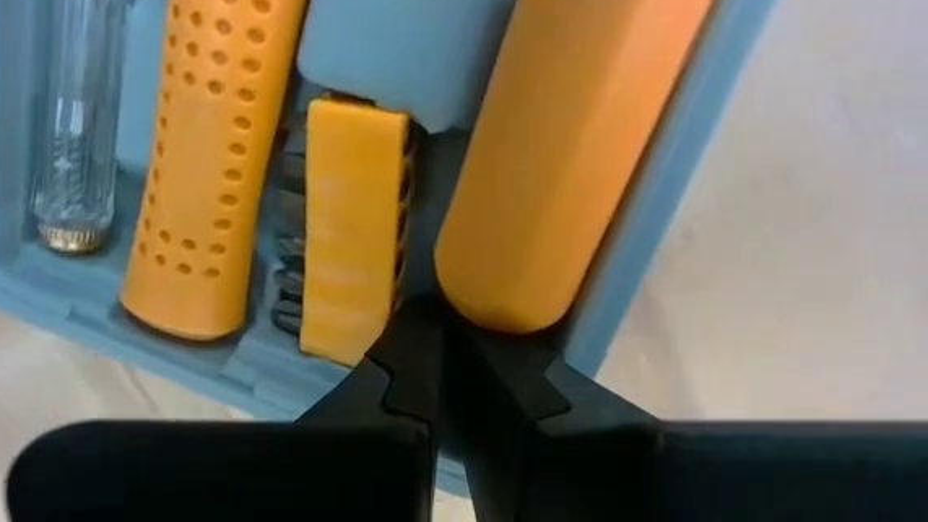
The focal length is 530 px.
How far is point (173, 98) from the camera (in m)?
0.092
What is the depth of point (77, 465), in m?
0.036
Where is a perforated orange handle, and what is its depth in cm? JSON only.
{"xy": [216, 132], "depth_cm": 9.3}
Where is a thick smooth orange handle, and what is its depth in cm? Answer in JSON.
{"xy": [572, 132], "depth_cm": 7.2}
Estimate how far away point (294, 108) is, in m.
0.100
